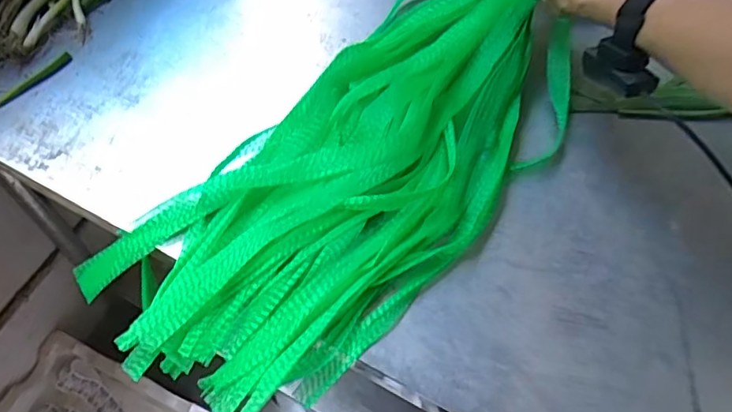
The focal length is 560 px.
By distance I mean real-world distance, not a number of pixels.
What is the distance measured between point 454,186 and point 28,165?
1.492 ft

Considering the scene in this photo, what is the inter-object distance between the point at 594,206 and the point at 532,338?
16.6 centimetres

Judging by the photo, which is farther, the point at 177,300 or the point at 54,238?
the point at 54,238

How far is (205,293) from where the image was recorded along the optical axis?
496 millimetres

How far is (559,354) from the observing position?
528 millimetres

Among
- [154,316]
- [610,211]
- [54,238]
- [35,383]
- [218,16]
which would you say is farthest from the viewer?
[35,383]

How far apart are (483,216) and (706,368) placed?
0.24 metres

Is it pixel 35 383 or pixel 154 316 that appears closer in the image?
pixel 154 316

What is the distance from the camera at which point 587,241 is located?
0.58m

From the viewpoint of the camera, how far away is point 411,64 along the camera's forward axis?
1.940 feet

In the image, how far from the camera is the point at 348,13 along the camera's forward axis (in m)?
0.72

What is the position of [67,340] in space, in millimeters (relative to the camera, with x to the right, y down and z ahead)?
(-635, 286, 1124)

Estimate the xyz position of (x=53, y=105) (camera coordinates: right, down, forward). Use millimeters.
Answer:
(-357, -115, 606)

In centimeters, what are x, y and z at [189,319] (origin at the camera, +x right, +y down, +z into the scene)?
(-16.2, 10.4, 49.5)

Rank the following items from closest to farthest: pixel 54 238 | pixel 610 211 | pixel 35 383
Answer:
pixel 610 211
pixel 54 238
pixel 35 383

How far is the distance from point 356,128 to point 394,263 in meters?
0.14

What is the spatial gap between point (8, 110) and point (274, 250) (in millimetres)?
359

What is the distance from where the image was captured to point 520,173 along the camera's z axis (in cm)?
61.5

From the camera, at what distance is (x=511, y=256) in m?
0.57

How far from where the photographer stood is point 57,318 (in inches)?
44.01

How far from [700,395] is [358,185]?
36.1cm

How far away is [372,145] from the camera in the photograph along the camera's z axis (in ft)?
1.77

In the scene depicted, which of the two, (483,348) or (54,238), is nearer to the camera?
(483,348)
